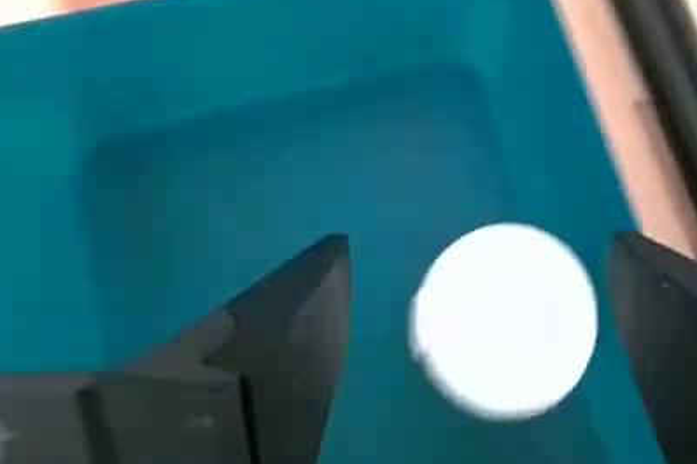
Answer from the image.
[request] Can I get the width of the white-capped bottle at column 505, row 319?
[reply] It's about 4.5 centimeters across.
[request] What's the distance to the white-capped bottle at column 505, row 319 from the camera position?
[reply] Around 14.1 centimeters.
